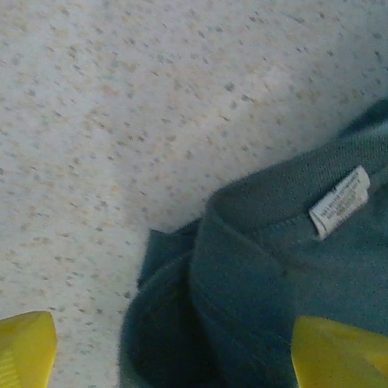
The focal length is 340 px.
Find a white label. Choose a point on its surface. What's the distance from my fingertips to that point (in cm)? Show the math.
Where the fingertips would meet: at (172, 332), depth ≈ 9.3 cm
White label: at (339, 201), depth ≈ 14.1 cm
Ahead = object depth - fingertip depth = 14.1 - 9.3 = 4.8 cm
Right of the fingertips ≈ 7.1 cm
Down from the fingertips ≈ -3.7 cm
Total distance = √(ahead² + right² + down²) = √(4.8² + 7.1² + (-3.7)²) = 9.3 cm
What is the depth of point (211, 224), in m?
0.13
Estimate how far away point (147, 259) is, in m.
0.16
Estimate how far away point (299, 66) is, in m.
0.16
